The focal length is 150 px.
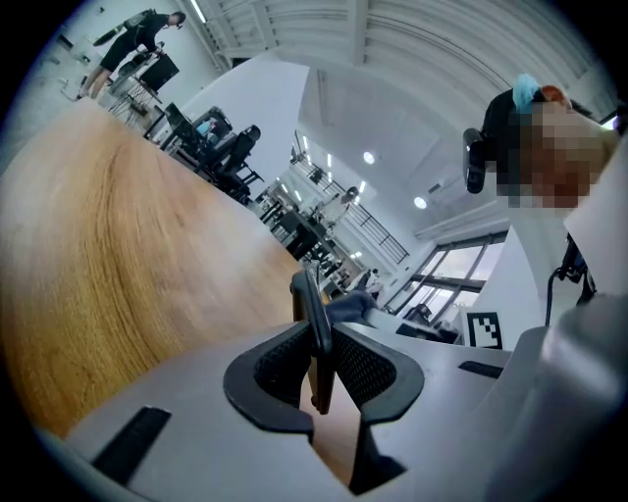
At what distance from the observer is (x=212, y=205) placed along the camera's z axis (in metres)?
0.41

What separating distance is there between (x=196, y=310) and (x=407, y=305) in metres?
5.41

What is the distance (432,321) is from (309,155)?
335.88 inches

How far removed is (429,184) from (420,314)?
4.99m

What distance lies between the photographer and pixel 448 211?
4.38 meters

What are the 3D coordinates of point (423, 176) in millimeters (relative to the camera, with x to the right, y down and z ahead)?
(3914, -2688, 4478)

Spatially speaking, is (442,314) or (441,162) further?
(441,162)

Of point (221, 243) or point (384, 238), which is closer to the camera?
point (221, 243)

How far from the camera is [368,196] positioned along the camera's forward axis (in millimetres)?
6639

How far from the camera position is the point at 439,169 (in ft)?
12.30

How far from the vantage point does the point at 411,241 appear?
6302mm

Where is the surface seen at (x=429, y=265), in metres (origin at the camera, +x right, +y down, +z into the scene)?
(4.394, 0.614, 5.015)

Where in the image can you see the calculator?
[316, 325]

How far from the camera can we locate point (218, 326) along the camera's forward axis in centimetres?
14.3

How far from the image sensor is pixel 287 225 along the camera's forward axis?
3132 mm

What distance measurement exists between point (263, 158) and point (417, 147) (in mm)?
5005

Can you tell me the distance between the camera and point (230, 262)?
0.28m

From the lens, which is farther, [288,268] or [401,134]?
[401,134]
